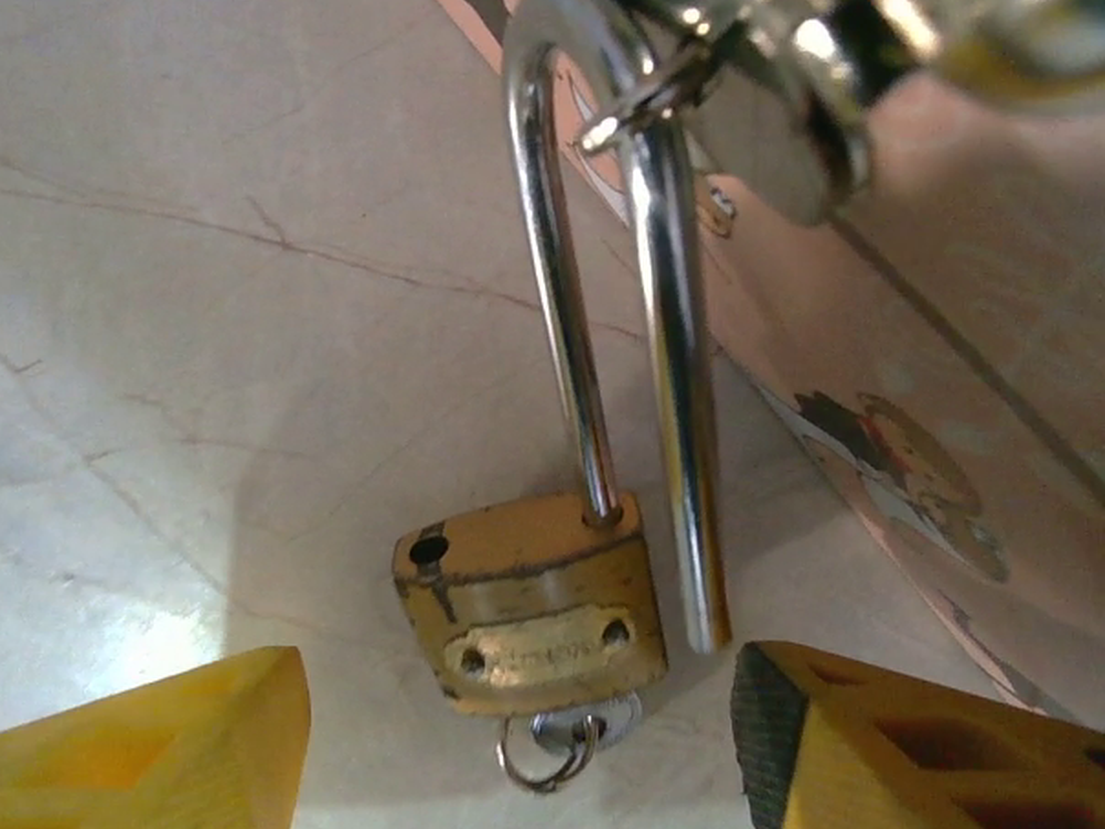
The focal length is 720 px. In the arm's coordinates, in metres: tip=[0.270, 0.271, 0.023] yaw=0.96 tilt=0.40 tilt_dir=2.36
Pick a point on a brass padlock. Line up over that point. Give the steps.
Brass padlock: at (529, 602)
Where the gripper would land: (522, 685)
Gap right in the image ~ 0.000 m
Gap up in the image ~ 0.014 m
Image right, in the arm's axes = (cos(yaw), sin(yaw)) = (cos(0.96), sin(0.96)) = (0.574, 0.819)
Image up, in the arm's axes = (-sin(yaw), cos(yaw)) = (-0.819, 0.574)
Move = gap right * image right + gap up * image up = 0.000 * (0.574, 0.819) + 0.014 * (-0.819, 0.574) = (-0.011, 0.008) m
Goal = tip + move = (0.270, 0.271) + (-0.011, 0.008) = (0.259, 0.279) m
Length of the move = sqrt((-0.011)**2 + 0.008**2) = 0.014 m
Lined up before the move (within 0.02 m)? 0.014 < 0.02, so yes
